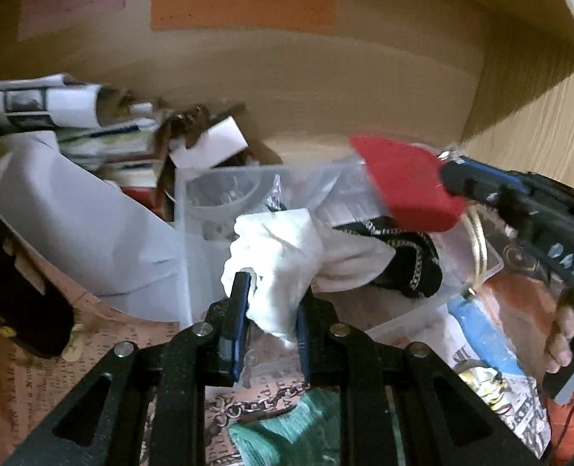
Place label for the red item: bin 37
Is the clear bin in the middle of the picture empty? No, there are things inside the bin.
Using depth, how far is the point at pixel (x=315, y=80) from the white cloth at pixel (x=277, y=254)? 10.5 inches
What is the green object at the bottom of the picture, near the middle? A green cloth
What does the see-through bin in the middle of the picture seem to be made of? It seems to be made of clear plastic.
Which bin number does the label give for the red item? The label gives bin 37 for the red item.
